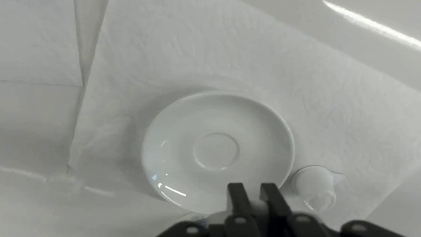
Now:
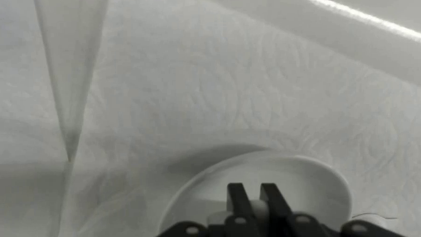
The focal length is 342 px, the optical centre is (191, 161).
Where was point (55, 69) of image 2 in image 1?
[78, 13]
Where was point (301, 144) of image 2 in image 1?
[254, 92]
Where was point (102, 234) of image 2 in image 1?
[103, 152]
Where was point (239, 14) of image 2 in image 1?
out of view
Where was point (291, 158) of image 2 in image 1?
[244, 101]
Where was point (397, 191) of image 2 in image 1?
[338, 147]
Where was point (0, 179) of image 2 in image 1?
[35, 95]
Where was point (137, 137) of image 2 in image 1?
[131, 72]
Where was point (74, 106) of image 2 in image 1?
[89, 42]
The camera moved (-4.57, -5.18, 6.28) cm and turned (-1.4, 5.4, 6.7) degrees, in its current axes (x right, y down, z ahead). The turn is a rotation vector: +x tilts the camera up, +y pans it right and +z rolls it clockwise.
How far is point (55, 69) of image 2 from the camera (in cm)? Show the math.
Match in image 1: (78, 13)
Lens distortion: small
With the camera's turn undone = (78, 13) rotated by (1.4, -5.4, -6.7) degrees = (21, 14)
Parallax in y = 14 - 69 = -55 px
Pixels from centre = 14 - 161 = -147 px
Depth = (focal length * move down - pixels from centre * move ahead) / parallax = (342 * (-5.18) - (-147) * 6.28) / (-55) = (-1771.56 - (-923.16)) / (-55) = -848.4 / (-55) = 15.4 cm
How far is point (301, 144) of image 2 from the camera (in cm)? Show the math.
Match in image 1: (254, 92)
Lens distortion: small
With the camera's turn undone = (254, 92) rotated by (1.4, -5.4, -6.7) degrees = (213, 79)
Parallax in x = 213 - 301 = -88 px
Pixels from centre = 213 - 191 = 22 px
Depth = (focal length * move right - pixels from centre * move ahead) / parallax = (342 * (-4.57) - 22 * 6.28) / (-88) = (-1562.94 - 138.16) / (-88) = -1701.1 / (-88) = 19.3 cm
